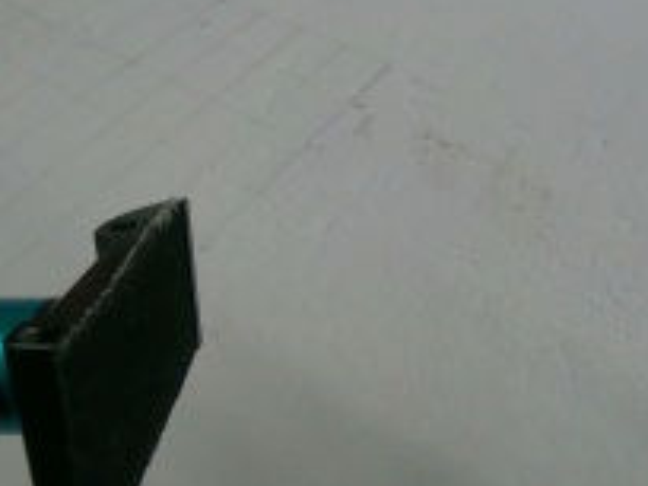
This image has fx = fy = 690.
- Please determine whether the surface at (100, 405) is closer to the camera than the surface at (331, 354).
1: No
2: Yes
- 2
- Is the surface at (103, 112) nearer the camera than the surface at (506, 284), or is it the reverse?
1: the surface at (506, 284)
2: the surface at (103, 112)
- 1
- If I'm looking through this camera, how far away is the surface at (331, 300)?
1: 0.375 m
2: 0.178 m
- 2
